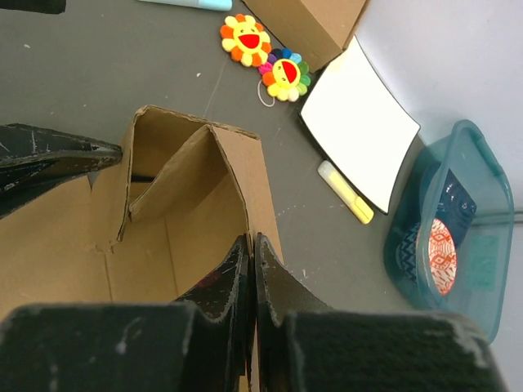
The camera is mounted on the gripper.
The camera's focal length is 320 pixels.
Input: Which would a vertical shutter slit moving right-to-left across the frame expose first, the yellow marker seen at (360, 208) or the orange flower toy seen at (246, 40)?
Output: the yellow marker
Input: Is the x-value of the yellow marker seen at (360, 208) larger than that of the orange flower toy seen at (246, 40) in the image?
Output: yes
